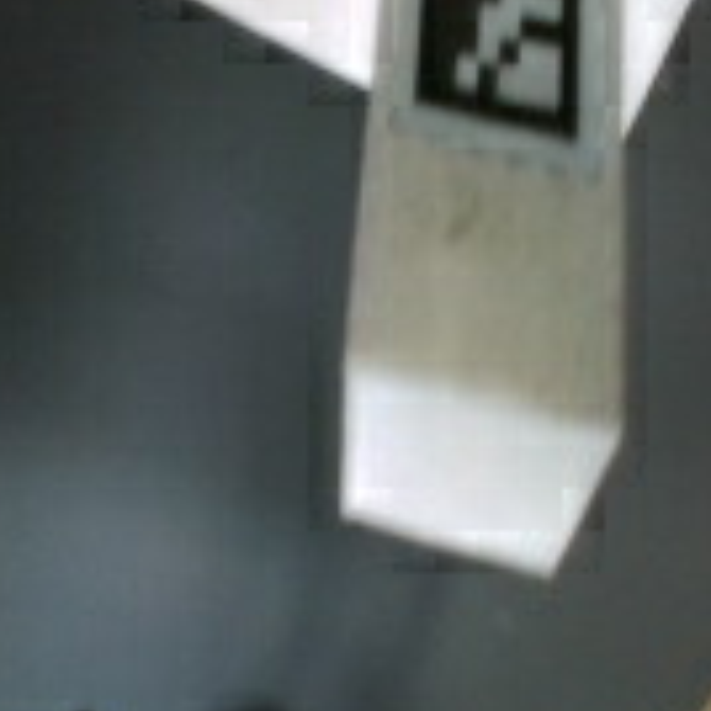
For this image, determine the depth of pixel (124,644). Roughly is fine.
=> 34 centimetres
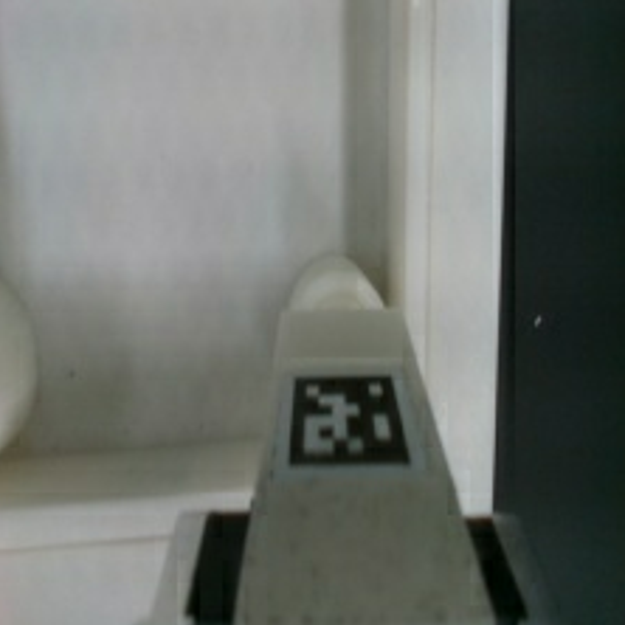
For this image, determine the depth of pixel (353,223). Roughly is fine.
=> 15 centimetres
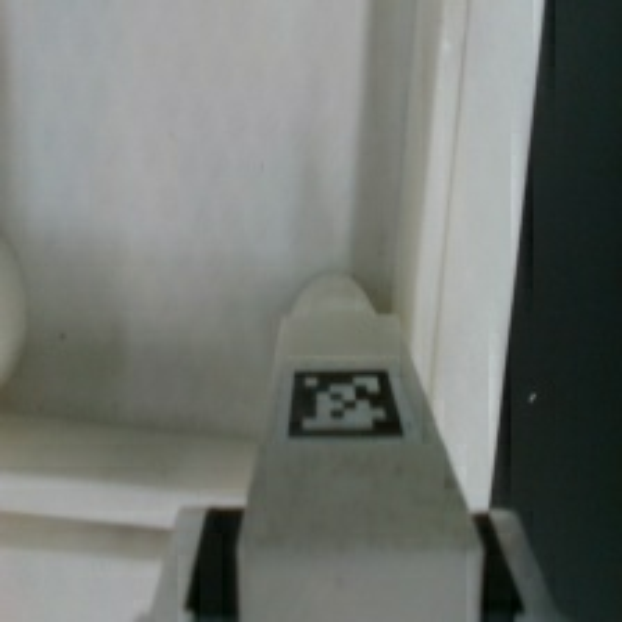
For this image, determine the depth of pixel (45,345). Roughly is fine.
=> 14 centimetres
